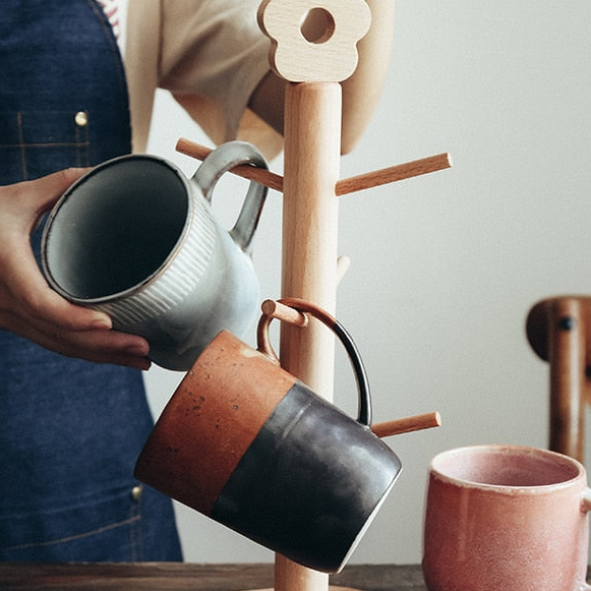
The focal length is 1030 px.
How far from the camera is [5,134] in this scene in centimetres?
102

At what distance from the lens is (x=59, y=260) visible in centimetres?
63

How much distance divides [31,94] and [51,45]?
0.17 ft

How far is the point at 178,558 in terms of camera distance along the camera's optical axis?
1150 mm

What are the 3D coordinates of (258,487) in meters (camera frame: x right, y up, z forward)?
(-0.02, -0.11, 0.56)

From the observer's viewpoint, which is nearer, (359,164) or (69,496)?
(69,496)

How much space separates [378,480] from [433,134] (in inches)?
44.3

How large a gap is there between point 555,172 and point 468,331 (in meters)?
0.28

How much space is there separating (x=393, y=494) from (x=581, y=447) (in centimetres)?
60

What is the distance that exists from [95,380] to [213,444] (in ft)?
1.69

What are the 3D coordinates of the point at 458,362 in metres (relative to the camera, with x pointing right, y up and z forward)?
(0.26, -0.11, 1.66)

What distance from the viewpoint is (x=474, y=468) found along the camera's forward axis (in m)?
0.78

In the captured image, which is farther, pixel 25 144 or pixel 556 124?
pixel 556 124

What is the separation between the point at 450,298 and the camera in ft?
5.42

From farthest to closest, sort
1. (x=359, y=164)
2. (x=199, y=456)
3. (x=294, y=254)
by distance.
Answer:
(x=359, y=164) → (x=294, y=254) → (x=199, y=456)

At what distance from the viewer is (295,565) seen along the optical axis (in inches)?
27.2

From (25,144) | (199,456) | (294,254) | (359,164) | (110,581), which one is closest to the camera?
(199,456)

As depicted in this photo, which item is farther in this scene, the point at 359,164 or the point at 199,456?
the point at 359,164

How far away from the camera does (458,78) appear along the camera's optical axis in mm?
1613

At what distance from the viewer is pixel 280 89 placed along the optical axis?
1.02m

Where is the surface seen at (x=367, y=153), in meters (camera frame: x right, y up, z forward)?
(0.11, 0.22, 1.61)

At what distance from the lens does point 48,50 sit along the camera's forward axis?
1019mm

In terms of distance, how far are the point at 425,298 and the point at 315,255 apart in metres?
1.00
